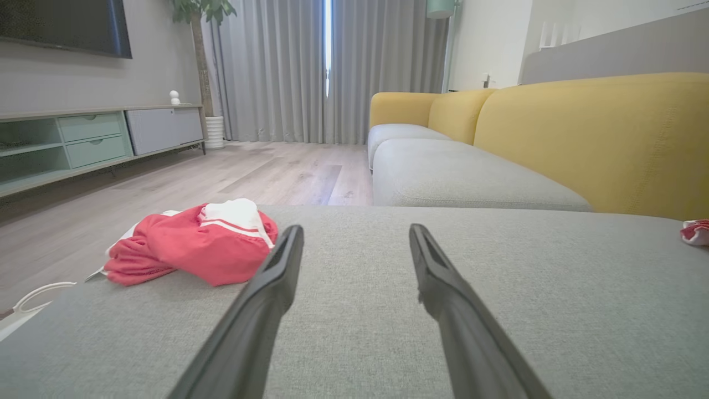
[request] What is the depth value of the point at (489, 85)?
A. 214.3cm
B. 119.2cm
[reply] A.
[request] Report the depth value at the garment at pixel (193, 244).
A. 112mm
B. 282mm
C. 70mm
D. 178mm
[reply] B.
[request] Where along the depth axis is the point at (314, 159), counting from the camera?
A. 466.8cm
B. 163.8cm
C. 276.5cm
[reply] C.
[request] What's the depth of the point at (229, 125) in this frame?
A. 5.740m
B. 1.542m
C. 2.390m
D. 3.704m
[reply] D.
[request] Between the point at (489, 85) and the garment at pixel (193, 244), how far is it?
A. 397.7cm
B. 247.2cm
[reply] B.
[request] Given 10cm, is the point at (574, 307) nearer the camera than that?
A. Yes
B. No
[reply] B.
